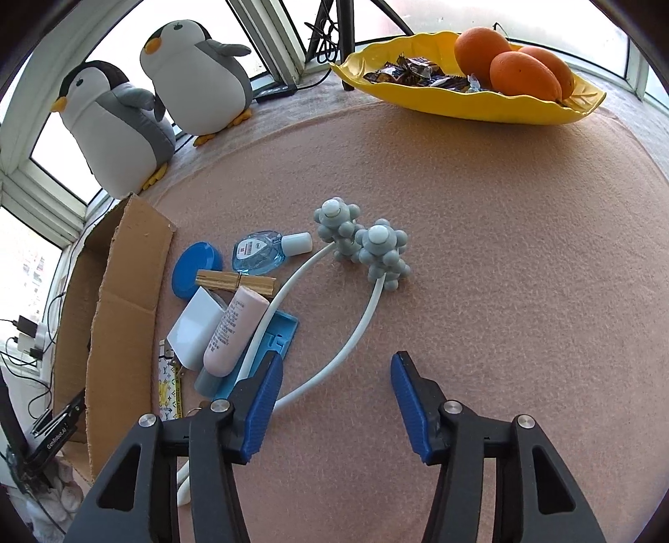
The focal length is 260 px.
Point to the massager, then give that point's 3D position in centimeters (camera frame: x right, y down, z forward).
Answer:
(364, 242), at (1.2, -2.0, 10.8)

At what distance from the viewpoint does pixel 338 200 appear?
0.380 ft

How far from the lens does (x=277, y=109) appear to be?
27.3cm

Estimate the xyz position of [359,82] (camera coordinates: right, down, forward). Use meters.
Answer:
(0.020, -0.176, 0.165)

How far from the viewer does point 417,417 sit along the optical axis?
77 millimetres

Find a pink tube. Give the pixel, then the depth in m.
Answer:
(234, 330), 0.131 m

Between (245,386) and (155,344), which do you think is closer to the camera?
(245,386)

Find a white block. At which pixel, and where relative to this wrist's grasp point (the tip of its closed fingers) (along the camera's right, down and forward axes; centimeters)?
(195,330), offset (-8.9, -1.2, 1.4)

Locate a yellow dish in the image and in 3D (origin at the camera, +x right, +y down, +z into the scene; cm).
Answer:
(481, 105), at (9.9, -12.7, 12.2)

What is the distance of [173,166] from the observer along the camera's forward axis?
1.027 feet

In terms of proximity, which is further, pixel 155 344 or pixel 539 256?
pixel 155 344

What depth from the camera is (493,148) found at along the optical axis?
0.510ft

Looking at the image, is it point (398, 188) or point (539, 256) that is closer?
point (539, 256)

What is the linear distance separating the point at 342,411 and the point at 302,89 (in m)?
0.384

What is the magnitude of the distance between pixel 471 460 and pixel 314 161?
222 millimetres

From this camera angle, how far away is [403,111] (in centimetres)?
19.8

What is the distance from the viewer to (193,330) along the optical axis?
143mm

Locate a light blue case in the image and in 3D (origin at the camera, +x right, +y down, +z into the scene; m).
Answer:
(289, 330), at (-0.027, 0.023, 0.147)

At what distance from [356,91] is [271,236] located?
22.9cm

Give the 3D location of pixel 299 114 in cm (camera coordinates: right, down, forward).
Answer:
(-4.2, -20.5, 24.8)

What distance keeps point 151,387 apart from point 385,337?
19.0cm

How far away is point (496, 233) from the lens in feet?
0.434

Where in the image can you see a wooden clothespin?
[236,282]
